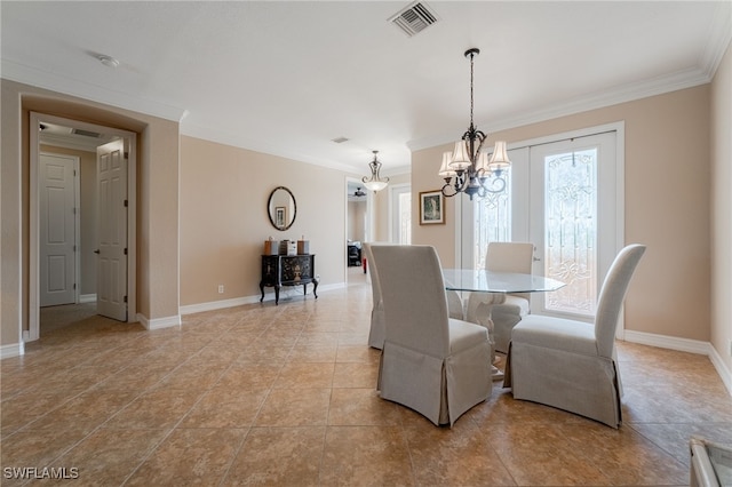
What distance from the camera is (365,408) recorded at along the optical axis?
1.91m

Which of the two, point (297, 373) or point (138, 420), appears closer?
point (138, 420)

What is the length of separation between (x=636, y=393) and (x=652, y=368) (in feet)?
2.04

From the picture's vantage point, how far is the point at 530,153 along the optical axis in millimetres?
3803

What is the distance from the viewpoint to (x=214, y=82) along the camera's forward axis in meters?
3.05

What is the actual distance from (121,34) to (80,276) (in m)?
4.42

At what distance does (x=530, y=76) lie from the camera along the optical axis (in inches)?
114

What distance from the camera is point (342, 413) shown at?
1.86 m

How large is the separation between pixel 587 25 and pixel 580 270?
7.84 feet

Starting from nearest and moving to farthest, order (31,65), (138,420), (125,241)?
(138,420) < (31,65) < (125,241)

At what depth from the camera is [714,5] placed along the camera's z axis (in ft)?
6.58

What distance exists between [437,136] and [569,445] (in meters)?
4.01

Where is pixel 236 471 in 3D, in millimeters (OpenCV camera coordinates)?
(-596, 1047, 1397)

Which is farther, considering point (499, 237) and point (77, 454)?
point (499, 237)

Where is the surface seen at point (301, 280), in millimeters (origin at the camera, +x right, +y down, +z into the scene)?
(-1101, 633, 5188)

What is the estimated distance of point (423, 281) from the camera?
5.66ft

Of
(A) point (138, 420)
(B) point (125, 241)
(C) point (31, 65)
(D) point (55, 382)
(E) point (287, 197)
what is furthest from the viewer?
(E) point (287, 197)

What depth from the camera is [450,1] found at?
1.98 metres

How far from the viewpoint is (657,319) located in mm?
2986

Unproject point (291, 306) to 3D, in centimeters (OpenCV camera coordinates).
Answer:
(-116, 98, 472)

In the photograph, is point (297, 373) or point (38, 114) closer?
point (297, 373)

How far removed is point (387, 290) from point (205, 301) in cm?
354

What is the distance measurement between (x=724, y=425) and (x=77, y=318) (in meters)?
6.24
